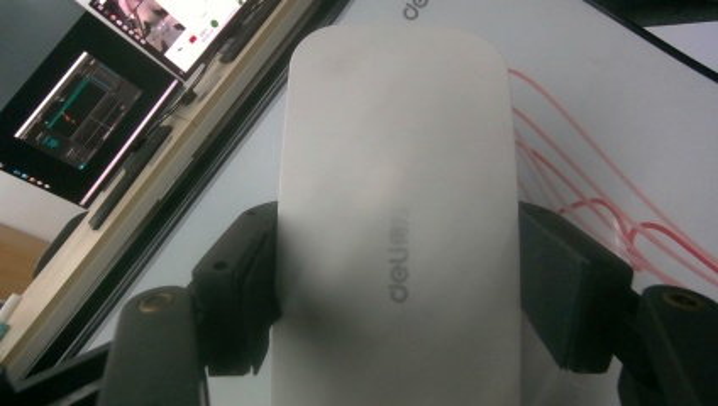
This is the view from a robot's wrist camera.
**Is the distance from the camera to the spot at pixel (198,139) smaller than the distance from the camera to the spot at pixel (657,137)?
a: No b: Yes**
a

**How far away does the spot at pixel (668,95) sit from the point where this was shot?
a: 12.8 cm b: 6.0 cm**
a

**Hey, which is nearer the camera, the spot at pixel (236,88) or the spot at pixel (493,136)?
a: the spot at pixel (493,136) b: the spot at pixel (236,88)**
a

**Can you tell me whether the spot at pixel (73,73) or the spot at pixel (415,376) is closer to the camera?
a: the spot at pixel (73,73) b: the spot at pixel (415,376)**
b

